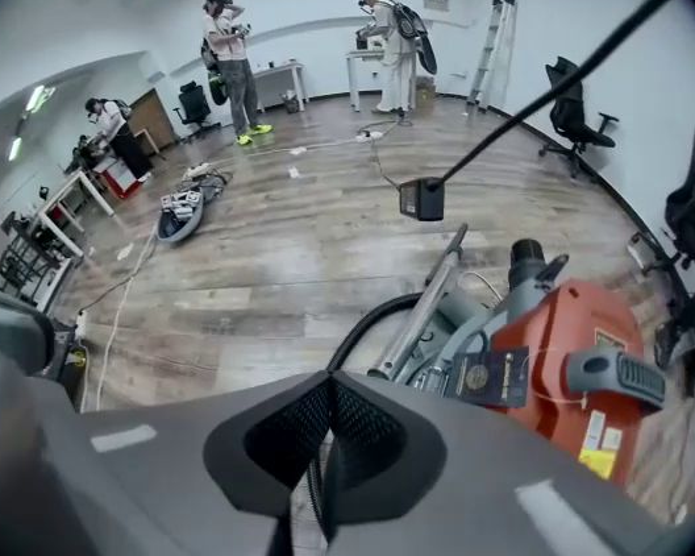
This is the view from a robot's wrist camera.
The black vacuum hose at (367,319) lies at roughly 589 millimetres from the camera.
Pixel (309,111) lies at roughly 2446 millimetres from the camera.
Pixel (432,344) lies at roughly 461 millimetres from the camera.
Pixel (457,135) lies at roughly 1501 millimetres from the camera.
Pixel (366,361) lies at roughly 548 millimetres from the camera.
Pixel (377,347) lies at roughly 568 millimetres from the camera.
